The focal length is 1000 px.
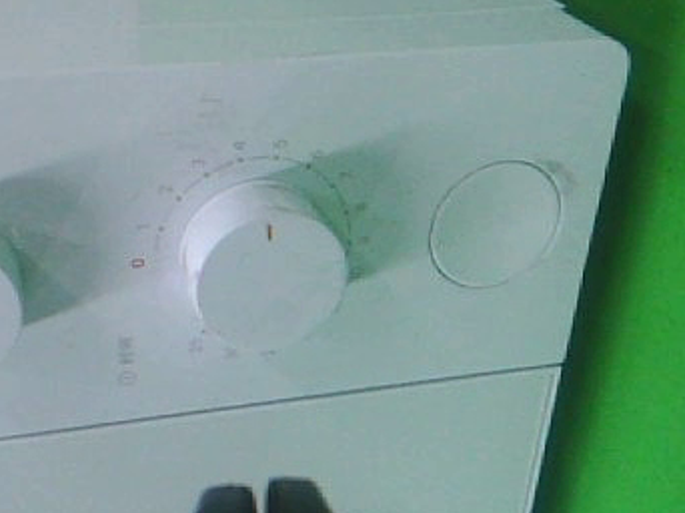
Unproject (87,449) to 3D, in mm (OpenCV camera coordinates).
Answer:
(-67, 51, 255)

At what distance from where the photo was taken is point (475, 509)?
306mm

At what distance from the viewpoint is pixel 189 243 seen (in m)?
0.23

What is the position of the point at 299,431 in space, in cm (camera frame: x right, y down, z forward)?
(-1.2, 4.8, 27.1)

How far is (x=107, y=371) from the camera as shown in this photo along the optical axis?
0.24m

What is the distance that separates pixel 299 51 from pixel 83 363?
9.1cm

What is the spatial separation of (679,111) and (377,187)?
0.257 ft

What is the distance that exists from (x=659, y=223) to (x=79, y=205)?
0.15m

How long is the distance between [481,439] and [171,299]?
0.346ft

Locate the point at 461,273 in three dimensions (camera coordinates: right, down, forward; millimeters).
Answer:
(30, 4, 258)

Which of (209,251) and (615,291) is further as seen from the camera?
(615,291)

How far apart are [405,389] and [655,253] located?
0.07 m

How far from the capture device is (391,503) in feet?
0.97

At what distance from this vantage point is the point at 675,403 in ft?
0.86

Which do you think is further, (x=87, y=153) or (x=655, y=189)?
(x=655, y=189)

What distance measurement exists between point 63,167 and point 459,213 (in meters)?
0.10

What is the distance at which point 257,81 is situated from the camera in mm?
219

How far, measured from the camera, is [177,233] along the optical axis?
0.753ft

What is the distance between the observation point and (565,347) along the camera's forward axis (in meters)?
0.28

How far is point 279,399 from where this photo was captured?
10.45 inches

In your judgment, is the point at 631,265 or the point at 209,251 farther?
the point at 631,265
